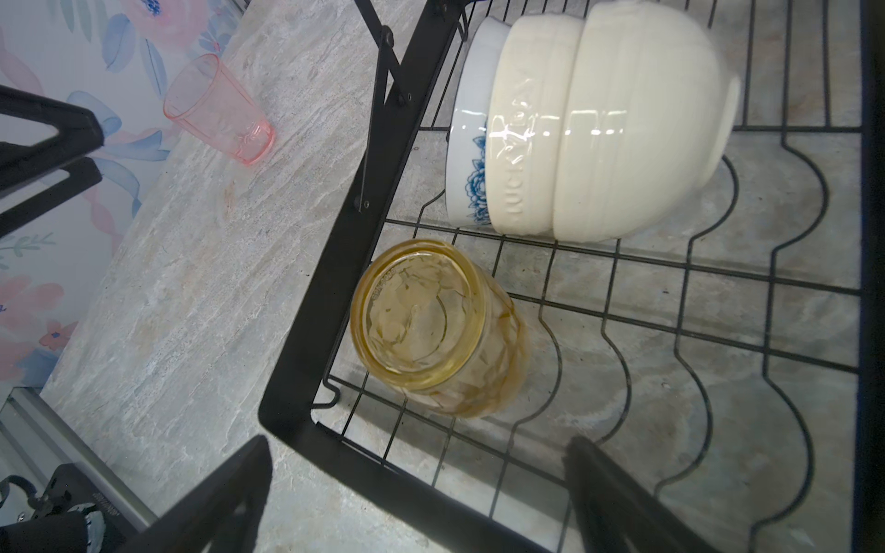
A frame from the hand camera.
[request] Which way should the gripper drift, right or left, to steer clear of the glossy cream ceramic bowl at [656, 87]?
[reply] left
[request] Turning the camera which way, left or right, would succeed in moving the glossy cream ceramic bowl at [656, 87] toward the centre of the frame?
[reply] right
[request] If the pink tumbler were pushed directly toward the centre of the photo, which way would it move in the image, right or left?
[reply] right
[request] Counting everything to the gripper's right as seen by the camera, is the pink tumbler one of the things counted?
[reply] no
